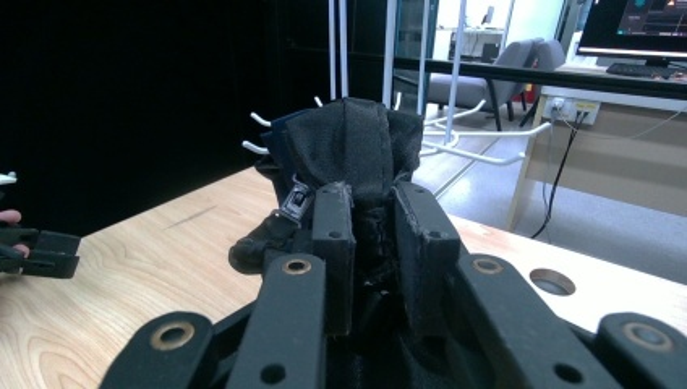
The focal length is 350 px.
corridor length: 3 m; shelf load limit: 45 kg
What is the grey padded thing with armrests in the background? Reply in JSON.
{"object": "chair"}
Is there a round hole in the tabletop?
Yes, on the right.
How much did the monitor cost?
Can't tell from the photo.
Order the surface at <413, 255> and the surface at <436, 83> by distance to the camera: which is closest?
The surface at <413, 255>
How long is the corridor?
The corridor is 3 m long.
Measure how far the spot @ <357, 153> and the surface at <637, 20> are from each other. I need it in cm.
Approximately 188.0 cm
Please compare the spot @ <357, 153> and the surface at <34, 211> and say which is nearer to the camera.
The spot @ <357, 153>
